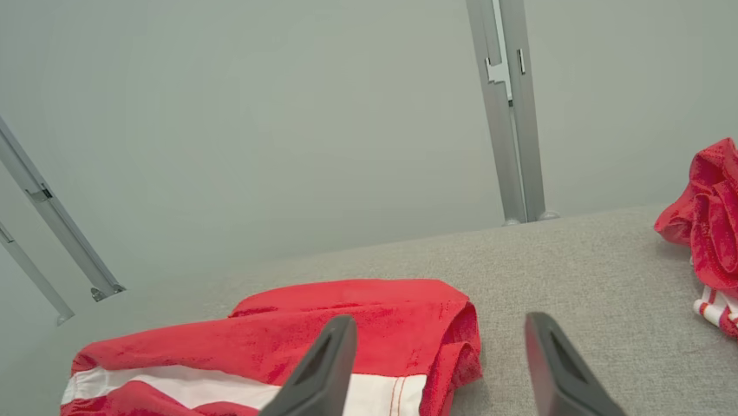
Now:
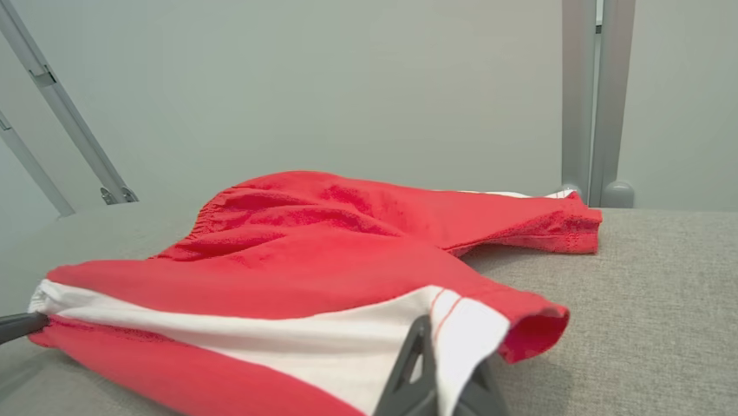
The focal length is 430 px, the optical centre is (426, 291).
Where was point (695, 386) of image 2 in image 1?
[605, 286]
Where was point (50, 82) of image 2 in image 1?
[46, 197]
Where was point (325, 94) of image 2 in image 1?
[307, 177]
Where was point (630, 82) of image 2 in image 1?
[540, 139]
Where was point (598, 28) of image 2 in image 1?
[510, 102]
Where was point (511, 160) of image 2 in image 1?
[464, 207]
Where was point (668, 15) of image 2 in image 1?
[556, 90]
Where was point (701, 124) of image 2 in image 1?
[596, 160]
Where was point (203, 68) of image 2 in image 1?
[198, 169]
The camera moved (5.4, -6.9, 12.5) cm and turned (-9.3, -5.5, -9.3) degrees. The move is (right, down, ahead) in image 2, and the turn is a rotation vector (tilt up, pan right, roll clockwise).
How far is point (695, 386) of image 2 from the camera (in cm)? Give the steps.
Same point in image 1: (605, 286)
Lens distortion: small
Without the rotation = (605, 286) rotated by (9.3, 5.5, 9.3) degrees = (662, 248)
Parallax in y = 248 - 386 = -138 px
Pixels from centre = 248 - 291 = -43 px
Depth = (focal length × move down - pixels from centre × move ahead) / parallax = (430 × (-6.9) - (-43) × 12.5) / (-138) = (-2967 - (-537.5)) / (-138) = -2429.5 / (-138) = 17.6 cm
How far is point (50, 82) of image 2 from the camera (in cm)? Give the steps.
Same point in image 1: (46, 197)
Lens distortion: too large to triangulate
Depth ≈ 86.1 cm
